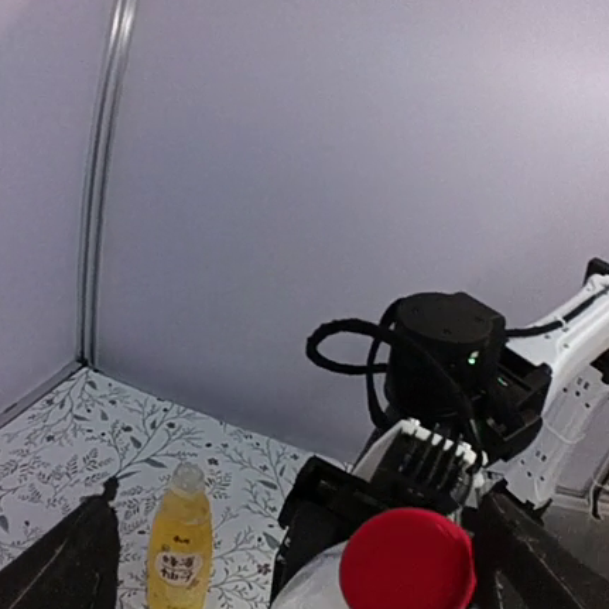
As a shutter curtain closes across the frame starting from the left, which is hidden last, the yellow bottle at (178, 565) or the red cap at (407, 572)?
The red cap.

Scanning sideways across the image, starting from which edge, left or right, would the red cap at (407, 572) turn up later?
Left.

To get the yellow bottle at (178, 565) closer to the gripper, should someone slide it right or left in the camera image?
Right.

